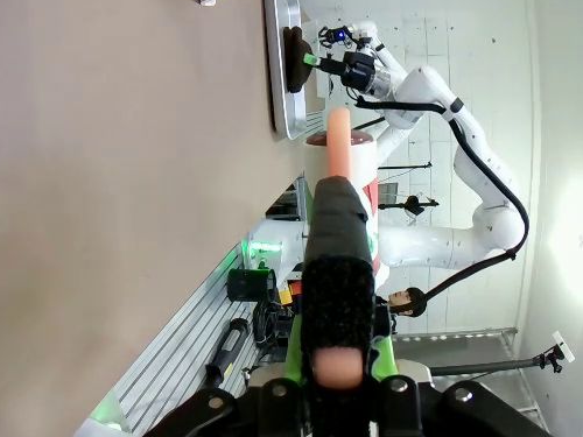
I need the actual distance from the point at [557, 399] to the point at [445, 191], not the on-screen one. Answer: approx 221.5 cm
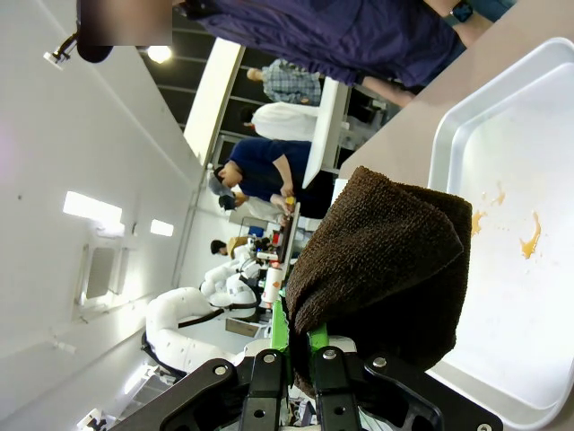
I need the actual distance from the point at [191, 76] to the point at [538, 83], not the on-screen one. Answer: approx 541.1 cm
